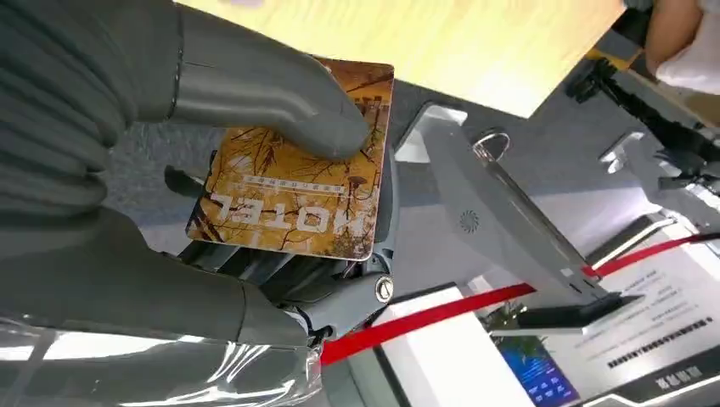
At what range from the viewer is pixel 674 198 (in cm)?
274.2

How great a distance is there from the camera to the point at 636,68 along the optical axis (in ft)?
7.20

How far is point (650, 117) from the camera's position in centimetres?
174.8
